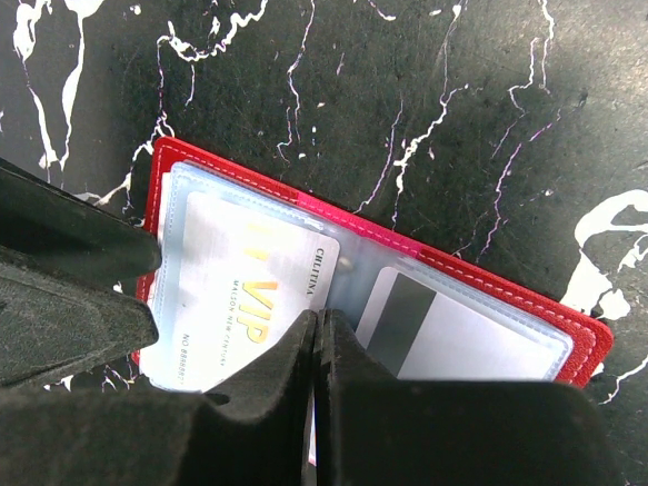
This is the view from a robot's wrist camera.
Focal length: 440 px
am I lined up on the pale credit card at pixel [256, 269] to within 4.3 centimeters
Yes

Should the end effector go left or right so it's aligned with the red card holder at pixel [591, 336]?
right

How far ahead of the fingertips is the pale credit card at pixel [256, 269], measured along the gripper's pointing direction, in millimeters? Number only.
17

